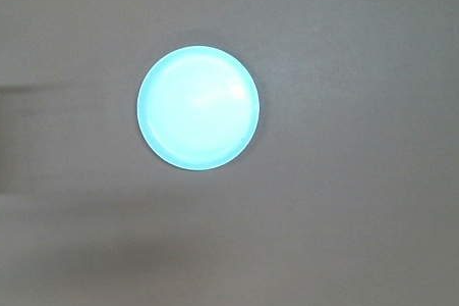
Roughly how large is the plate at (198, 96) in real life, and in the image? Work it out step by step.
True size ≈ 18.5 cm
Opposite edges: (198, 46), (198, 169)
Apparent size = 169 − 46 = 123 px
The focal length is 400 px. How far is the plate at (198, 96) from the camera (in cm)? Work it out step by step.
Depth = focal length × true size ÷ apparent size = 400 × 18.5 ÷ 123 = 60.2 cm
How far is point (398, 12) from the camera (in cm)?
57.5
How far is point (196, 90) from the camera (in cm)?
59.9
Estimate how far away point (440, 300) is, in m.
0.634
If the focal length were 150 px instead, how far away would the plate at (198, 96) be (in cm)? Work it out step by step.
Depth = focal length × true size ÷ apparent size = 150 × 18.5 ÷ 123 = 22.6 cm
